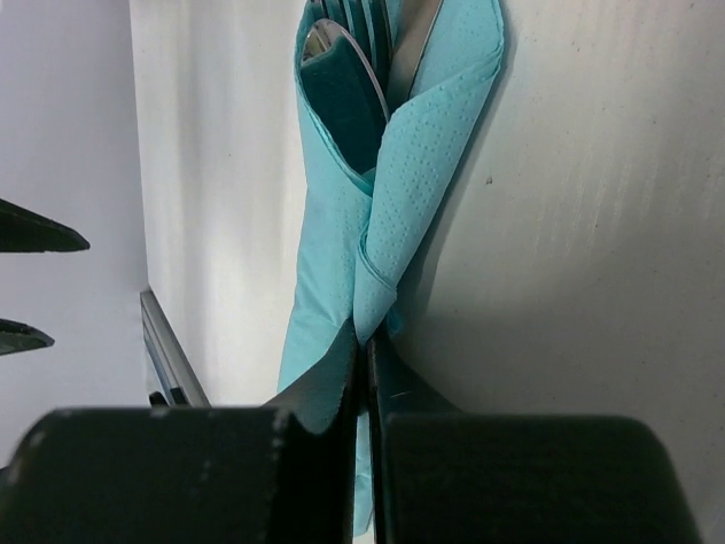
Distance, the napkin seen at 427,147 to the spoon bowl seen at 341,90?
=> 0.04 meters
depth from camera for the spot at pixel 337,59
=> 0.13 meters
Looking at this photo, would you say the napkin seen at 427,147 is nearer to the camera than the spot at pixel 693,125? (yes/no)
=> no
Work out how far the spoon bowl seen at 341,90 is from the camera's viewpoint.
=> 0.13 meters
